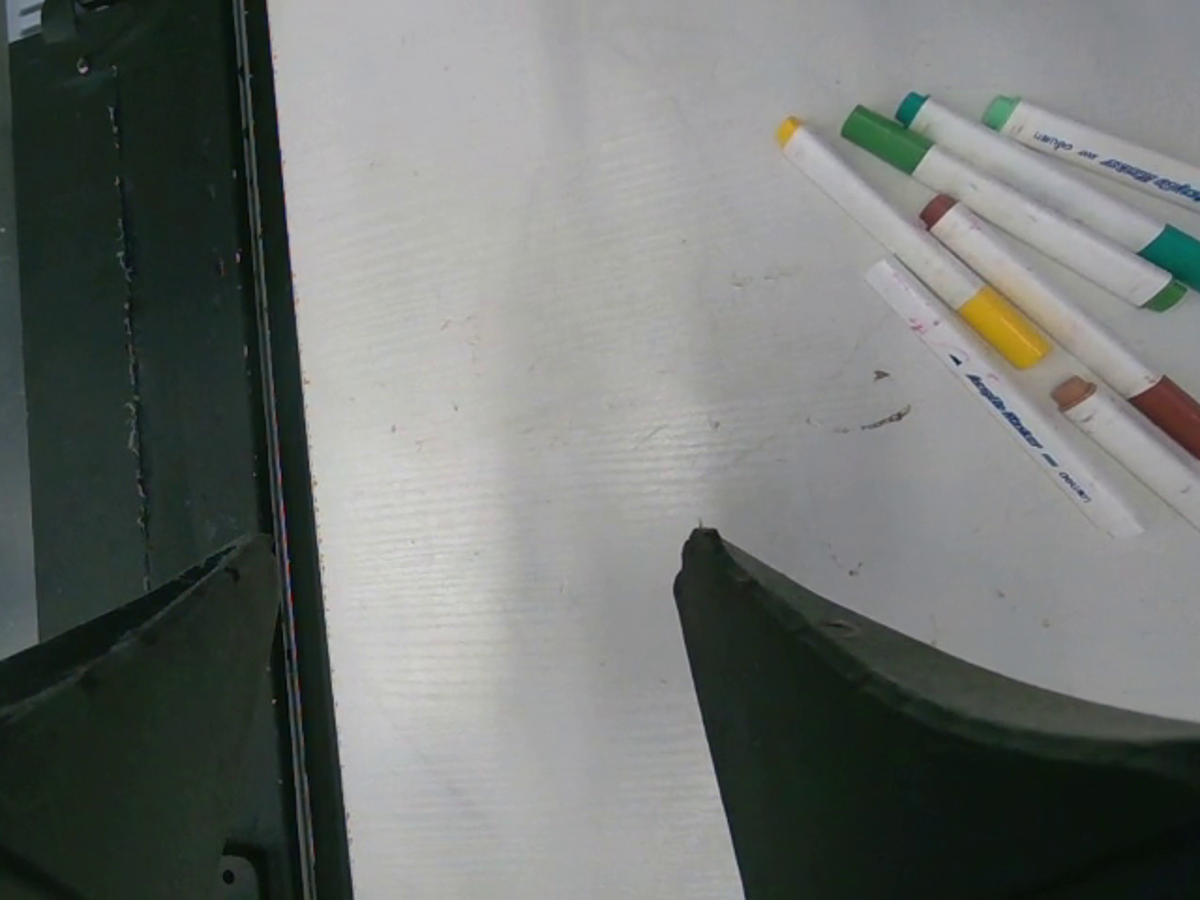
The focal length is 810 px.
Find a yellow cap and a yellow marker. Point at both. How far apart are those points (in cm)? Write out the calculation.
Yellow cap: pixel (987, 310), depth ≈ 27.6 cm
Yellow marker: pixel (899, 233), depth ≈ 28.7 cm
Difference in the image plane ≈ 3.9 cm
Depth difference = 28.7 - 27.6 = 1.1 cm
Straight-line distance = sqrt(difference in the image plane^2 + depth difference^2) = sqrt(3.9^2 + 1.1^2) = 4.1 cm
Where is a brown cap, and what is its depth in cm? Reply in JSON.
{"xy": [1169, 407], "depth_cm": 26.1}
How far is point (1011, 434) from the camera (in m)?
0.28
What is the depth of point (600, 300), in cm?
32.4
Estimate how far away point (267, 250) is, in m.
0.37
